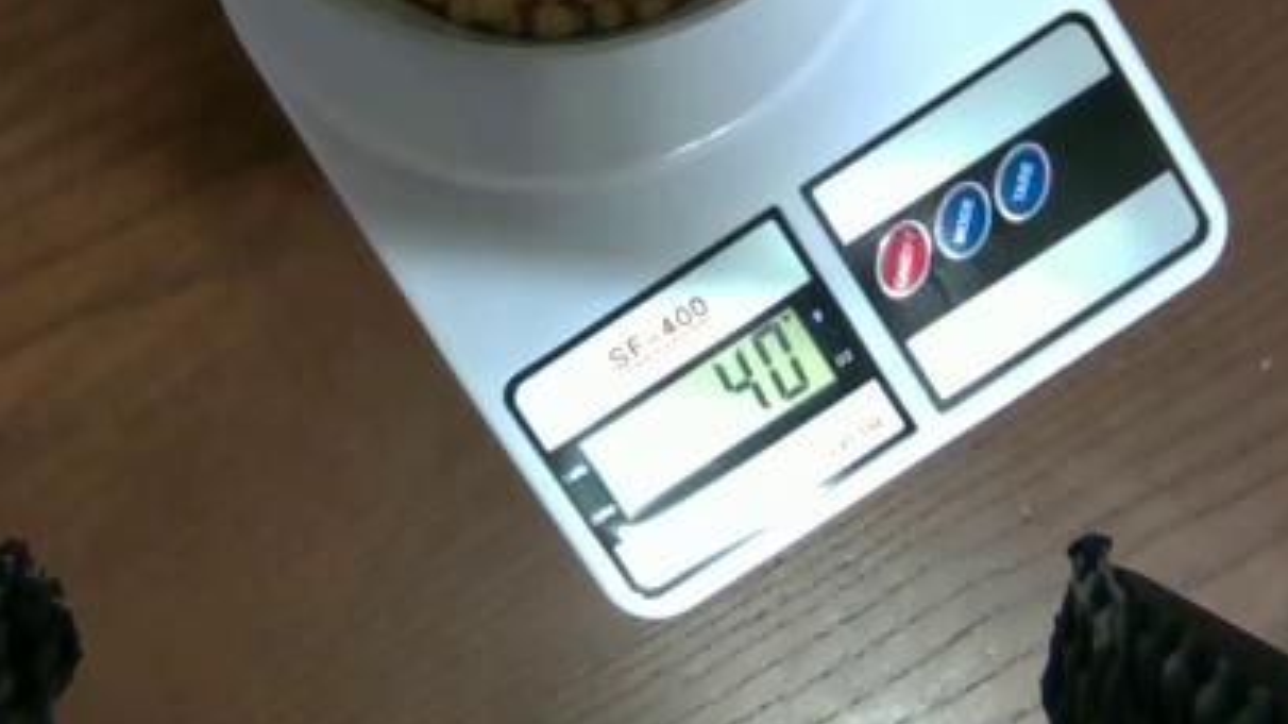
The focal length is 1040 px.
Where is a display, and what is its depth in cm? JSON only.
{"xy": [766, 371], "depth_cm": 21.2}
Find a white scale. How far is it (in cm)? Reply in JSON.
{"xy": [738, 317], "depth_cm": 21.1}
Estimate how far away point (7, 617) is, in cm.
8.8
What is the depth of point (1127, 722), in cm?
8.4
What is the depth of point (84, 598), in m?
0.237
